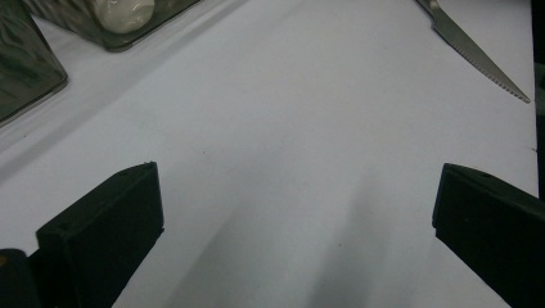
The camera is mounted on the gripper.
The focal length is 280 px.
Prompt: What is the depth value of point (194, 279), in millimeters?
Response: 113 mm

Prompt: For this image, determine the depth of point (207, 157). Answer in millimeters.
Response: 147 mm

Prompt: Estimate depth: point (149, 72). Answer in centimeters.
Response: 18.1 cm

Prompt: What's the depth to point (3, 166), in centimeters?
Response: 13.4 cm

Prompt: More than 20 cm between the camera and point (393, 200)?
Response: Nope

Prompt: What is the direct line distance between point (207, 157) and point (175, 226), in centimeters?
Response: 3.9 cm

